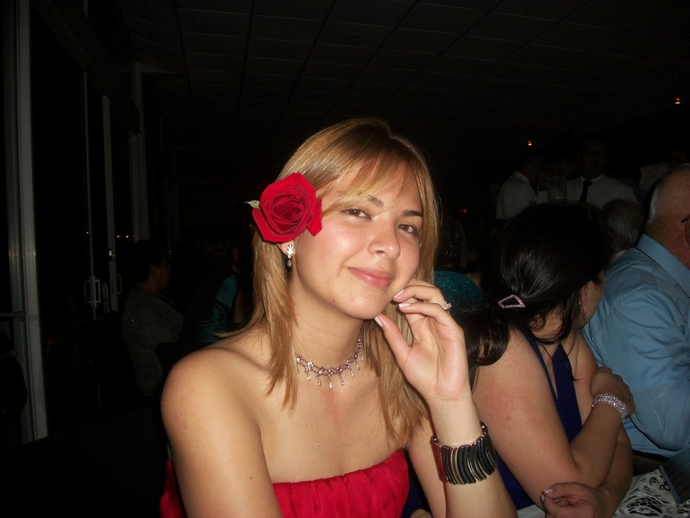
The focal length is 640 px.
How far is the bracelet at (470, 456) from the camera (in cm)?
70.5
